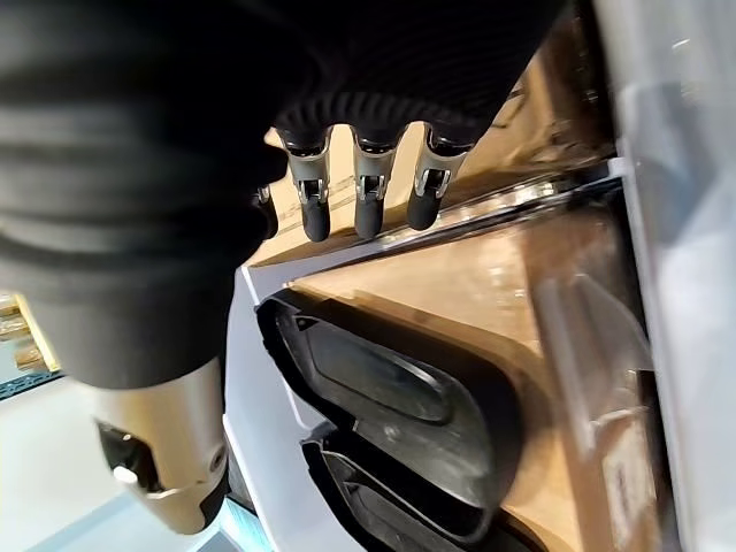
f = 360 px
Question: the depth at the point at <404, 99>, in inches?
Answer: It's roughly 2.8 inches from the lens.

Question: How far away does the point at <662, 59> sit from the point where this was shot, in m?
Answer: 0.144 metres or so.

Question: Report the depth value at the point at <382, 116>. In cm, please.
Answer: The camera is 7.6 centimetres from the point at <382, 116>.

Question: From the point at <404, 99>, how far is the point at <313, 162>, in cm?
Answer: Just about 6.9 centimetres.

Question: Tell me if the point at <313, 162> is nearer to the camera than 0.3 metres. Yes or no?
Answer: yes

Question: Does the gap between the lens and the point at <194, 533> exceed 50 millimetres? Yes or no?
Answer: yes

